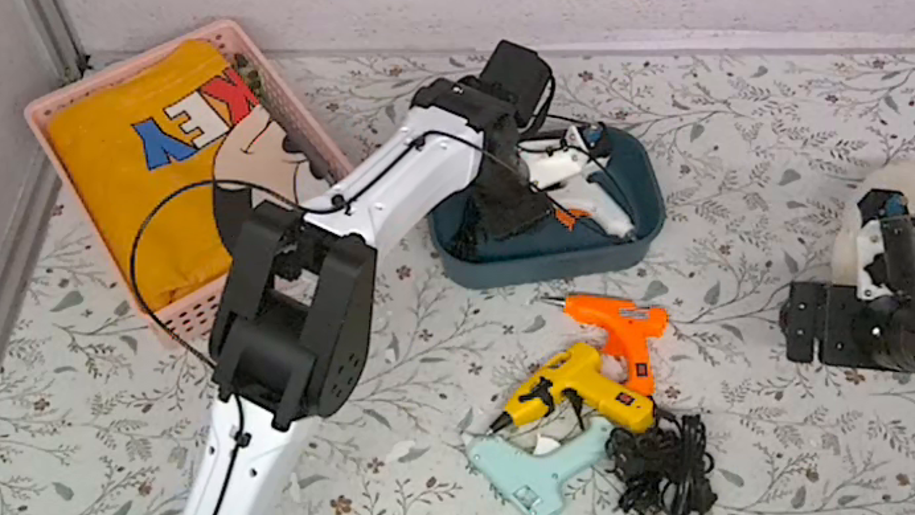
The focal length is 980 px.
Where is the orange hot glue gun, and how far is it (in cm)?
(628, 327), 97.9 cm
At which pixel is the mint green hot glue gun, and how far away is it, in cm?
(533, 481), 87.8 cm
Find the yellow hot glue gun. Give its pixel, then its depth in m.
(575, 374), 0.940 m
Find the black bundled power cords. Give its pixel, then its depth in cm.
(664, 471), 87.4 cm
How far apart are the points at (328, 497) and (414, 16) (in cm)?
60.1
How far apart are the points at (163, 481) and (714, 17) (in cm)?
83.0
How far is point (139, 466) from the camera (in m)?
0.908
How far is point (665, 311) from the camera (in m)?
1.007
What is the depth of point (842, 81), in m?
1.226
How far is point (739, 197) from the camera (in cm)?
110.7
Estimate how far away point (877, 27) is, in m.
1.267
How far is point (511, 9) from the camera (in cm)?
124.2
